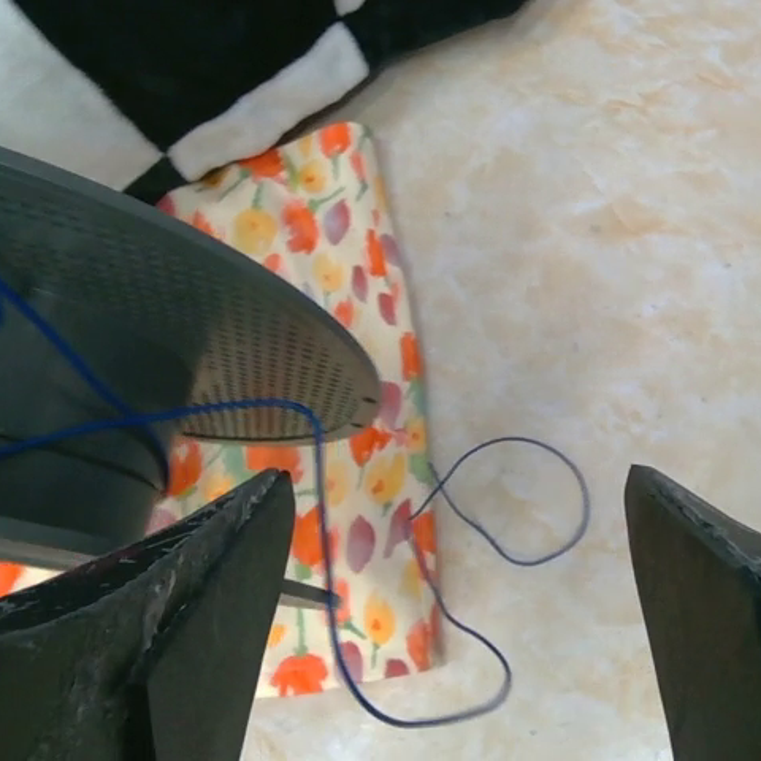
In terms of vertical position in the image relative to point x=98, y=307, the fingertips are further down.
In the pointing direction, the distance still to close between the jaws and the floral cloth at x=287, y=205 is 31.1 cm.
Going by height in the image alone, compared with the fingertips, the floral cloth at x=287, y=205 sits higher.
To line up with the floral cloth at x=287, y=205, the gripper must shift left.
